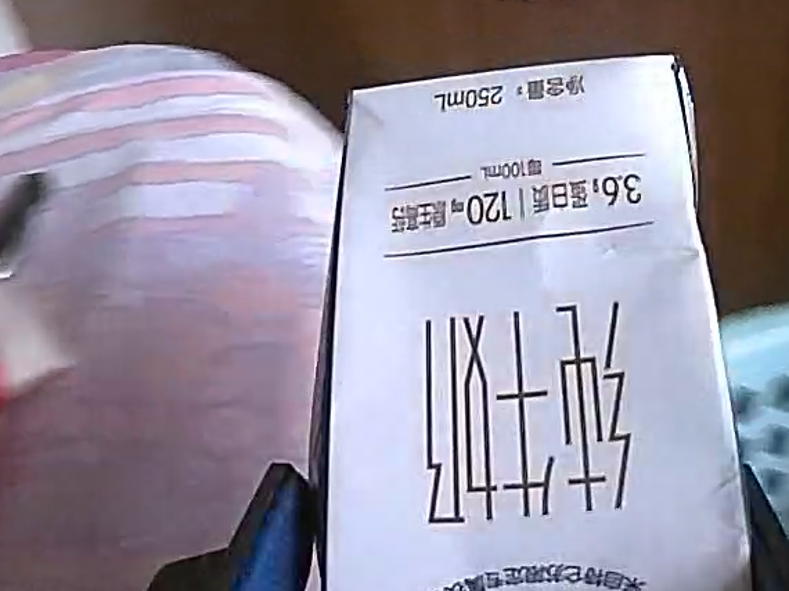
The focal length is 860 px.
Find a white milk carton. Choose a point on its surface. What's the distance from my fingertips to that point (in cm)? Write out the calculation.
Where the fingertips would meet: pixel (525, 515), depth ~ 12.9 cm
White milk carton: pixel (541, 530), depth ~ 10.0 cm
Forward = object depth - fingertip depth = 10.0 - 12.9 = -2.9 cm
Right of the fingertips ~ 0.2 cm
Down from the fingertips ~ -0.6 cm
Total distance = sqrt(forward**2 + right**2 + down**2) = sqrt((-2.9)**2 + 0.2**2 + (-0.6)**2) = 3.0 cm
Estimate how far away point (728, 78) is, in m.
0.37
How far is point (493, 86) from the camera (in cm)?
13.2
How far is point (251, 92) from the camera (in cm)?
39.3
